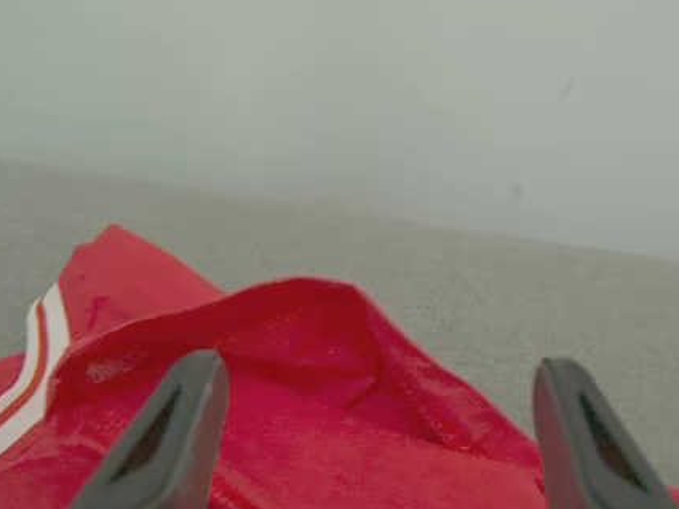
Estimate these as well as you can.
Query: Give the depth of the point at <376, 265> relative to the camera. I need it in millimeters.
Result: About 381 millimeters
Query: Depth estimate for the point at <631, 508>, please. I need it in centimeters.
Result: About 7.7 centimeters
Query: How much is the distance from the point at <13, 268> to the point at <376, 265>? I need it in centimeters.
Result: About 17.1 centimeters
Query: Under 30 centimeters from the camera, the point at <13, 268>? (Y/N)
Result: N
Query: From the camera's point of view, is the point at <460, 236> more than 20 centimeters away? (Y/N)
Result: Y
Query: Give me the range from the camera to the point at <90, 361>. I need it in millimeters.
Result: About 213 millimeters
